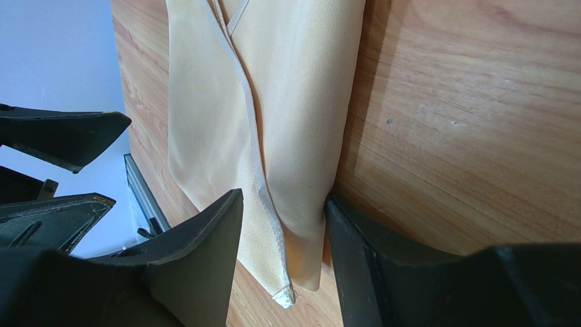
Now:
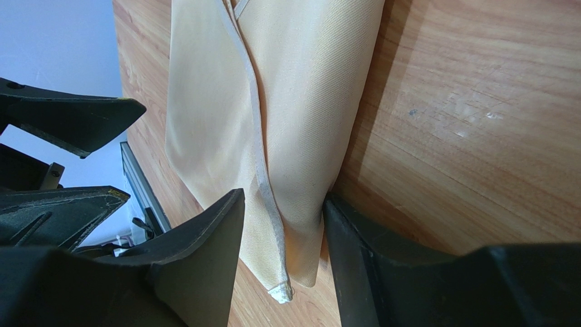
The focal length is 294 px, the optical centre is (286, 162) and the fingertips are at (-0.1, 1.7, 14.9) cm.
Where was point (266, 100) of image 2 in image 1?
[260, 108]
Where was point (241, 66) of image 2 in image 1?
[236, 79]
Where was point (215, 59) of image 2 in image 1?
[210, 75]
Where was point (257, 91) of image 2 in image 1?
[252, 101]
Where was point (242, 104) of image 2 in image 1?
[238, 113]
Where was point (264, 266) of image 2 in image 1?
[268, 272]
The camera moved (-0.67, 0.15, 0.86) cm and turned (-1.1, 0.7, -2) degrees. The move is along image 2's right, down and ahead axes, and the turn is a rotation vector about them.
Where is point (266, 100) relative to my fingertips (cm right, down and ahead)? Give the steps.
Same point in image 1: (260, 108)
Lens distortion: small
Without the rotation = (260, 108) rotated by (1.1, -0.7, 2) degrees = (258, 101)
Parallax in x = 258 - 266 = -8 px, too small to triangulate
Depth by eye ~ 15.4 cm
Right of the camera = (x - centre x) * depth / focal length = (266 - 286) * 15.4 / 294 = -1.0 cm
Down from the camera = (y - centre y) * depth / focal length = (100 - 162) * 15.4 / 294 = -3.2 cm
Offset = (right, down, depth) - fingertips = (-1.0, -3.2, 15.4) - (-0.1, 1.7, 14.9) = (-0.9, -4.9, 0.5) cm
Is that point where the fingertips would close? no
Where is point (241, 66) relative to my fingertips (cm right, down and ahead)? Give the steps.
Same point in image 1: (236, 79)
Lens distortion: small
Without the rotation = (236, 79) rotated by (1.1, -0.7, 2) degrees = (235, 71)
Parallax in x = 235 - 241 = -6 px, too small to triangulate
Depth by eye ~ 17.7 cm
Right of the camera = (x - centre x) * depth / focal length = (241 - 286) * 17.7 / 294 = -2.7 cm
Down from the camera = (y - centre y) * depth / focal length = (66 - 162) * 17.7 / 294 = -5.8 cm
Offset = (right, down, depth) - fingertips = (-2.7, -5.8, 17.7) - (-0.1, 1.7, 14.9) = (-2.6, -7.5, 2.8) cm
Is that point where the fingertips would close? no
